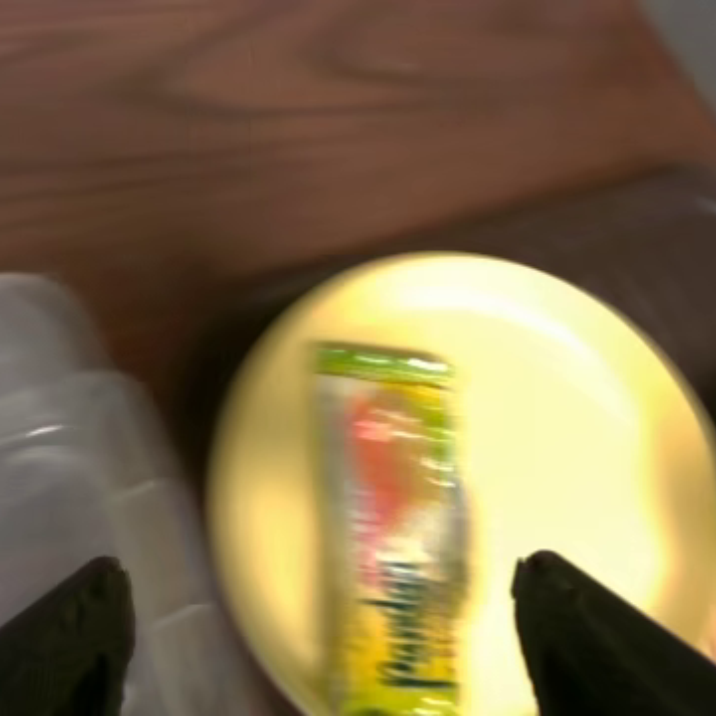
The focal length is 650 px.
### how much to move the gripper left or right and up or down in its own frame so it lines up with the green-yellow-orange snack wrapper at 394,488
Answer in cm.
right: 2.9 cm, down: 7.4 cm

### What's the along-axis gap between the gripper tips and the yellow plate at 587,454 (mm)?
145 mm

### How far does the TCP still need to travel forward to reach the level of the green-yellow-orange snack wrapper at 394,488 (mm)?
121 mm

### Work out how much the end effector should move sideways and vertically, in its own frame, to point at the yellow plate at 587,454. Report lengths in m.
right: 0.109 m, down: 0.075 m

